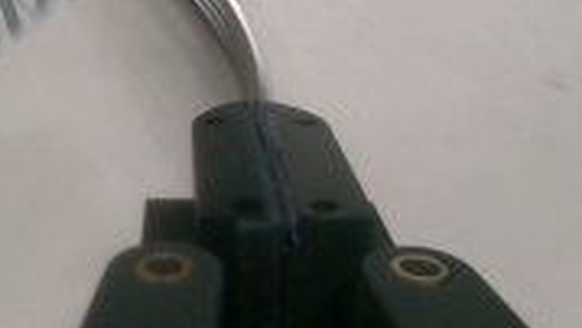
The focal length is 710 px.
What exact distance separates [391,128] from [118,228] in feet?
0.190

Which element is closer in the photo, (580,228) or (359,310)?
(359,310)

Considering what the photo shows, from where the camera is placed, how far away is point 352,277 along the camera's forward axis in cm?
8.9

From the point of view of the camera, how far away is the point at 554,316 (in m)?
0.149

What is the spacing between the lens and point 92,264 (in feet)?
0.403

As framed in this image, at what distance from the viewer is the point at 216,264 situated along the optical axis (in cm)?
8.2

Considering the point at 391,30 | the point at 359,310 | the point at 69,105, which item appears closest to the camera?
the point at 359,310

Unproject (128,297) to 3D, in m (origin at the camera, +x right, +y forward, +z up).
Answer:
(-0.018, 0.074, -0.014)

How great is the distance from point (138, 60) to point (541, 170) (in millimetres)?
86

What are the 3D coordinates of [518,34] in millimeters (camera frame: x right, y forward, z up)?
(47, 158, 27)

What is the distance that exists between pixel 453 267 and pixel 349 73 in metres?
0.067

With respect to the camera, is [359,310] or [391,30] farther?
[391,30]

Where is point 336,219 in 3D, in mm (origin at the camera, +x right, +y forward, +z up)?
(5, 88, -7)

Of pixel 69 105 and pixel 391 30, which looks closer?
pixel 69 105

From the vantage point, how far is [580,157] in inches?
6.20

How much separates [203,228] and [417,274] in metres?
0.027

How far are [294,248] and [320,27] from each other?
0.069 m

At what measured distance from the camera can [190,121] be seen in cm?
13.3

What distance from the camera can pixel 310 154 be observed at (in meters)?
0.104

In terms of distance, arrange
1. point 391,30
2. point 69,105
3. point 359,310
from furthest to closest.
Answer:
point 391,30 → point 69,105 → point 359,310

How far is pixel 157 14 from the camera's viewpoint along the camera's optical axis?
0.135 meters

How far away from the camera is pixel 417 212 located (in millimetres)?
144

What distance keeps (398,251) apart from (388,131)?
0.060 m
